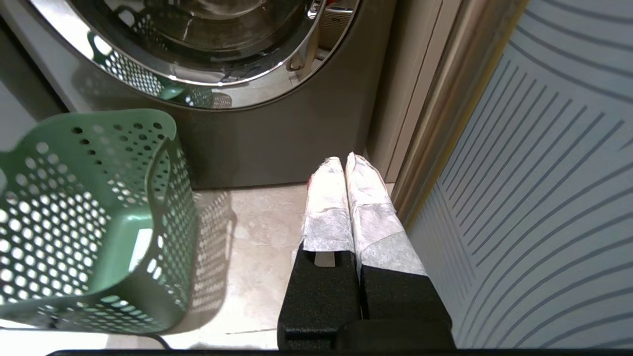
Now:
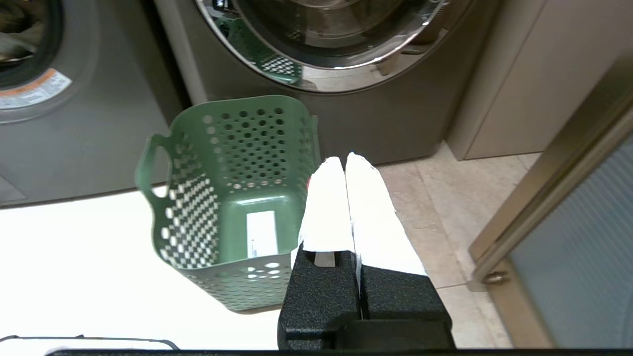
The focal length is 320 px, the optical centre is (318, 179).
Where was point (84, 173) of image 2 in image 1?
out of view
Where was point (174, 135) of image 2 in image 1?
[26, 147]
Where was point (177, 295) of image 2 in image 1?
hidden
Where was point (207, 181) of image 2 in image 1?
[88, 194]
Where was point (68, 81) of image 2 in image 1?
out of view
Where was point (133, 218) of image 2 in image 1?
hidden
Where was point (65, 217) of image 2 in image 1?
out of view
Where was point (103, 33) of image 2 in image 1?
out of view
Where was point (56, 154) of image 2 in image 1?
out of view
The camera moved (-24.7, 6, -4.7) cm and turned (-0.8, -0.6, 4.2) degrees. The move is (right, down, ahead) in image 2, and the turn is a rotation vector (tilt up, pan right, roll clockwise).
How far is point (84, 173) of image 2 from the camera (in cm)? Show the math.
Same point in image 1: out of view, so can't triangulate
Estimated depth ≈ 82.6 cm
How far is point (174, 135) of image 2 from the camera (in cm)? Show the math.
Same point in image 1: (26, 147)
Lens distortion: small
Without the rotation = (26, 147) rotated by (0.8, 0.6, -4.2) degrees = (30, 164)
Disparity in x = 30 − 174 = -144 px
Pixels from centre = 30 − 318 = -288 px
Depth = (focal length × move right − pixels from centre × move ahead) / disparity = (320 × (-24.7) − (-288) × (-4.7)) / (-144) = (-7904 − 1353.6) / (-144) = -9257.6 / (-144) = 64.3 cm
